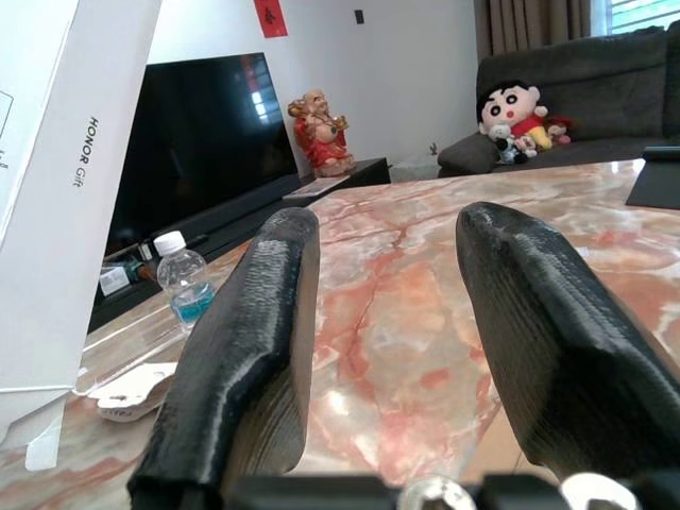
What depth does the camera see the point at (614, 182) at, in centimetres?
Maybe 64.4 cm.
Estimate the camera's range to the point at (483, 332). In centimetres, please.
The point at (483, 332) sits about 8.5 cm away.
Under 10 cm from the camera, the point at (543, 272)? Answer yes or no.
yes
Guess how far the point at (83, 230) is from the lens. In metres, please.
I'd say 0.233 m.
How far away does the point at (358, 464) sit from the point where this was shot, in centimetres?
Depth: 28.6 cm.
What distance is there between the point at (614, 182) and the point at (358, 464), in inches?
About 23.3 in apart.
